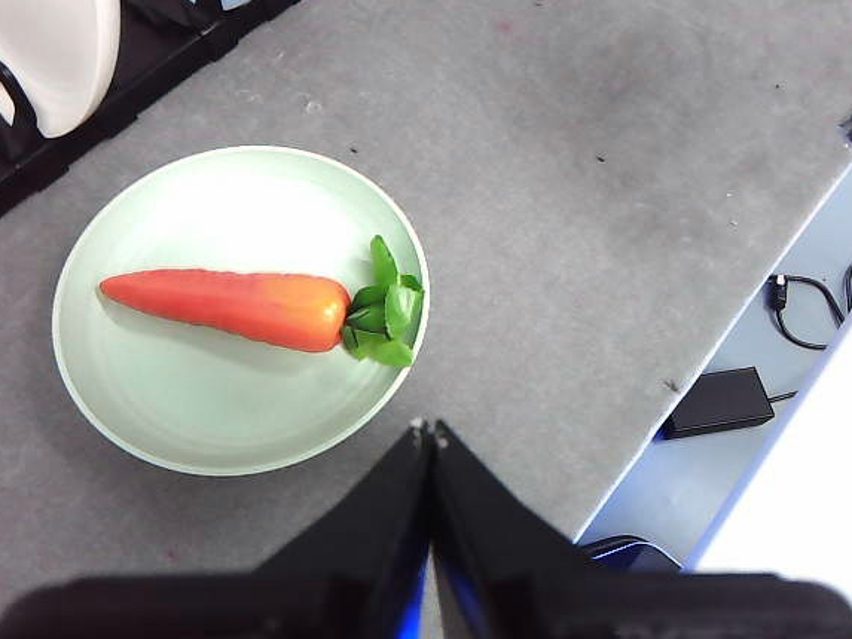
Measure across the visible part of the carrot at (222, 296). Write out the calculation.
True span ≈ 13.2 cm
Edges: (112, 277), (344, 319)
Span in the image = √((344 - 112)² + (319 - 277)²) = 236 px
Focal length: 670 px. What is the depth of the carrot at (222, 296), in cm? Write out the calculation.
Depth = focal length × true span / span in the image = 670 × 13.2 / 236 = 37.5 cm
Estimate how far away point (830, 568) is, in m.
0.339
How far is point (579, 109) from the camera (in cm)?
47.7
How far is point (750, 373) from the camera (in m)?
1.240
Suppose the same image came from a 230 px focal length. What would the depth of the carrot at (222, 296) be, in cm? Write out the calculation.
Depth = focal length × true span / span in the image = 230 × 13.2 / 236 = 12.9 cm
